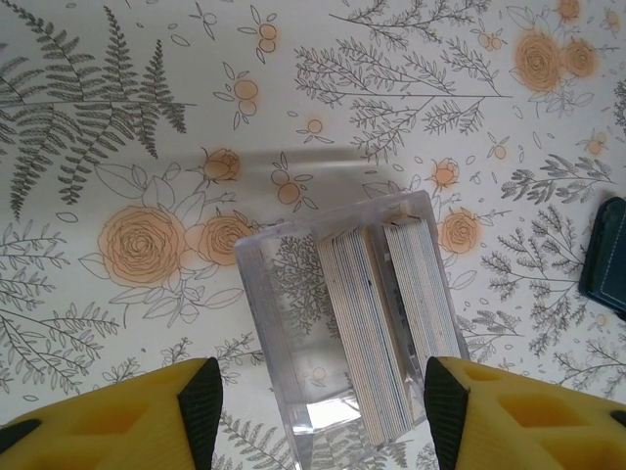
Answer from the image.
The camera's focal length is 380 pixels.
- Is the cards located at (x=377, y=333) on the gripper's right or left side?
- Pretty sure it's right.
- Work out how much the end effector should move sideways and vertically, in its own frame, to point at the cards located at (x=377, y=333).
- The gripper should go 2.2 cm to the right and 3.0 cm down.
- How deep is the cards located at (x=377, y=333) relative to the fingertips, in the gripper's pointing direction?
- Approximately 5.1 cm.
